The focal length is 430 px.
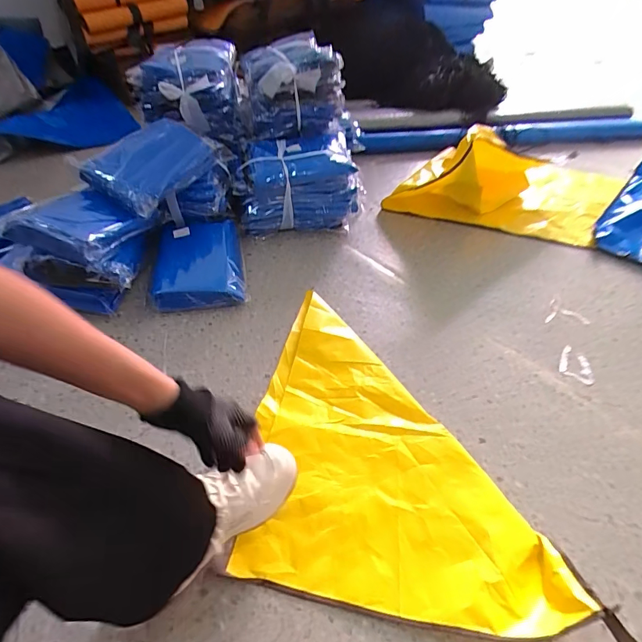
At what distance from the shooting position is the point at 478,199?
4.046 ft

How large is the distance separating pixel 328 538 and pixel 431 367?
0.395 metres

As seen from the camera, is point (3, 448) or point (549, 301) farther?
point (549, 301)

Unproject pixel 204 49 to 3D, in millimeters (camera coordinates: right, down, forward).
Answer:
(-302, -706, 1111)

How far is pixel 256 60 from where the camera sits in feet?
3.811

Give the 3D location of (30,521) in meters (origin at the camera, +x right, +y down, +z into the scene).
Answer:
(-0.210, 0.145, 0.308)

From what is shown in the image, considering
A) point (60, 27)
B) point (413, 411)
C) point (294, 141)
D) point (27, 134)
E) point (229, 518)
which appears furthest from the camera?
point (60, 27)

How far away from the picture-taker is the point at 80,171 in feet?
3.147

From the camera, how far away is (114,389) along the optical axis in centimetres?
40.4

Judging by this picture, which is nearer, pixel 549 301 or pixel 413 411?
pixel 413 411

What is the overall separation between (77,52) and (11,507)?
89.28 inches

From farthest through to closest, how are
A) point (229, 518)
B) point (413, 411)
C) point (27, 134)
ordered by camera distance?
point (27, 134) → point (413, 411) → point (229, 518)

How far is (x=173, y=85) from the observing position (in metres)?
1.066

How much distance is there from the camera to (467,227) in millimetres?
1264

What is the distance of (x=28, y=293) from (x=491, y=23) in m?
2.797

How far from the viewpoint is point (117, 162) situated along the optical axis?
98.8 cm

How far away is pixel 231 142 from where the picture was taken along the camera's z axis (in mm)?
1249

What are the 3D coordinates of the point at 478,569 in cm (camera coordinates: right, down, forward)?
(21.8, 34.4, 59.1)

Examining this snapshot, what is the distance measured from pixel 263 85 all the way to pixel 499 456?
0.992 m

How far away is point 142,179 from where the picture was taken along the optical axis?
978 mm

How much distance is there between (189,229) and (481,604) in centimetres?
96.3

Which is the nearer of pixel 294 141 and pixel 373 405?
pixel 373 405

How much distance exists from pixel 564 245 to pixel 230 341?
0.977 metres
